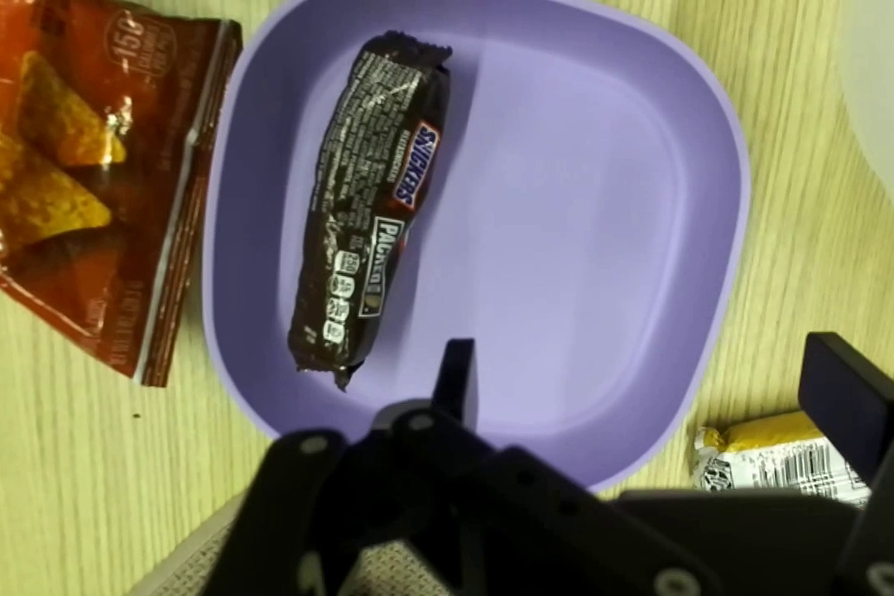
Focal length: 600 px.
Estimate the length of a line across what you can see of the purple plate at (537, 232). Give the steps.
Physical size ≈ 18.4 cm
Edge pixels: (211, 181), (735, 270)
Apparent size = √((735 − 211)² + (270 − 181)²) = 532 px
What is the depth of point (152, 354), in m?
0.224
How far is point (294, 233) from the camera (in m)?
0.239
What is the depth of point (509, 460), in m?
0.094
